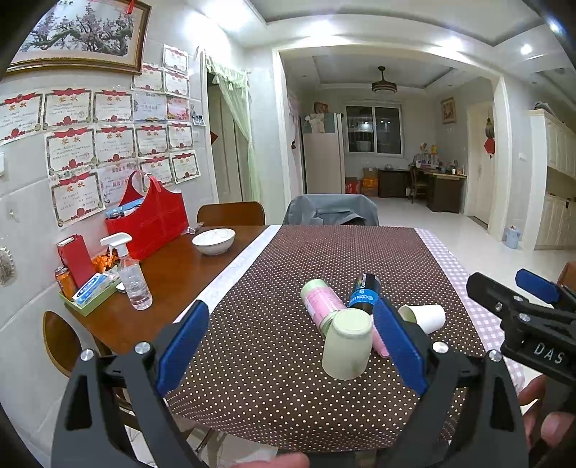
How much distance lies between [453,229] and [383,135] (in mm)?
2884

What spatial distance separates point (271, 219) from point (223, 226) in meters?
1.66

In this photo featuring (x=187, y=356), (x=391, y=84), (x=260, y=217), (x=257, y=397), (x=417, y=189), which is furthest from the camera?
(x=417, y=189)

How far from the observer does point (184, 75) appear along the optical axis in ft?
3.65

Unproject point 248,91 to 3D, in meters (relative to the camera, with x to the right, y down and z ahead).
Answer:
(-0.481, -1.765, 2.139)

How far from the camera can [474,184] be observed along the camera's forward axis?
2.83m

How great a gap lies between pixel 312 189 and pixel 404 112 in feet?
9.77

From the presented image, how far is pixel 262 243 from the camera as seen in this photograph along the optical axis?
84.1 cm

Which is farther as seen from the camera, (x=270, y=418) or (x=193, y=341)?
(x=270, y=418)

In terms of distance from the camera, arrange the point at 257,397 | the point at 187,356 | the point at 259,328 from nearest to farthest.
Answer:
the point at 187,356 → the point at 257,397 → the point at 259,328

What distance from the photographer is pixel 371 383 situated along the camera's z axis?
0.28 meters

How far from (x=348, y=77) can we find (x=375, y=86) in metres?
0.92

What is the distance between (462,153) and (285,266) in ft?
13.88

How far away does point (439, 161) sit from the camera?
3954mm

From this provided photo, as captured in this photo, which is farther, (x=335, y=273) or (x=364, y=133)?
(x=364, y=133)

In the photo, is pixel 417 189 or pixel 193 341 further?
pixel 417 189

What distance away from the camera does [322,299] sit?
1.333 feet

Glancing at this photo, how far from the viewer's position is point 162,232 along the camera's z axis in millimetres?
904

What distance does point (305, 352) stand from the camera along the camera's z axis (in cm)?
36.0

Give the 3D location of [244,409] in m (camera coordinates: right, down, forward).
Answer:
(-0.066, 0.252, 0.255)

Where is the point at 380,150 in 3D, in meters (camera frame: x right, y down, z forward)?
(2.114, -2.111, 4.518)

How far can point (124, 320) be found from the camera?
438mm

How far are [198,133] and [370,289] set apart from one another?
1.59m
